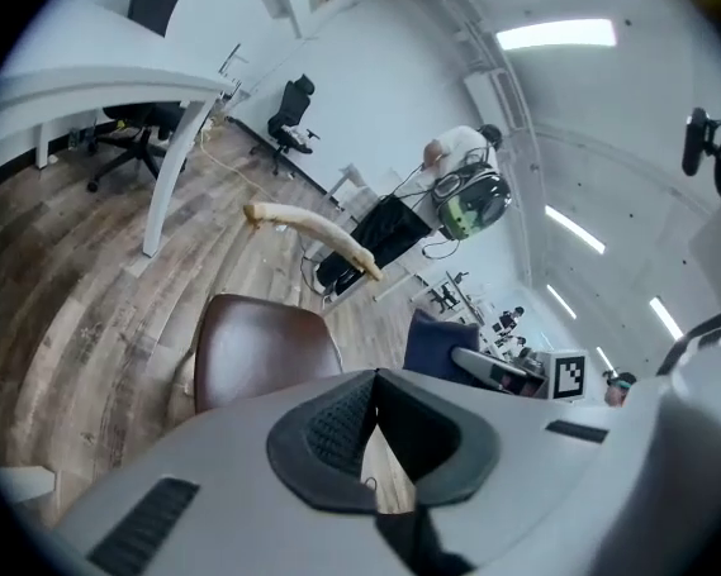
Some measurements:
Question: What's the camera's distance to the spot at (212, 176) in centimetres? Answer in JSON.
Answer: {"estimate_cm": 114.5}

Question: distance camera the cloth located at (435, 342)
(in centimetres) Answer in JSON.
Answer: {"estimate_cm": 25.4}

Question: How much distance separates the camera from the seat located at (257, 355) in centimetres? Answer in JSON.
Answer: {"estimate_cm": 40.7}

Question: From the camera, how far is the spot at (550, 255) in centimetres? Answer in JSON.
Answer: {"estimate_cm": 335.2}

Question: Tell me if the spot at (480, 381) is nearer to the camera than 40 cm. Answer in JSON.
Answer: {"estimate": true}

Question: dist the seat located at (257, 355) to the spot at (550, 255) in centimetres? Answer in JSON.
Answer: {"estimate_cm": 572.0}

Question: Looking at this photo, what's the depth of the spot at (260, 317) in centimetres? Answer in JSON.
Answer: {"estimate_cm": 46.7}

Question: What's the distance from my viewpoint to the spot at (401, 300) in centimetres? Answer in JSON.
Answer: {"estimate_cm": 268.7}

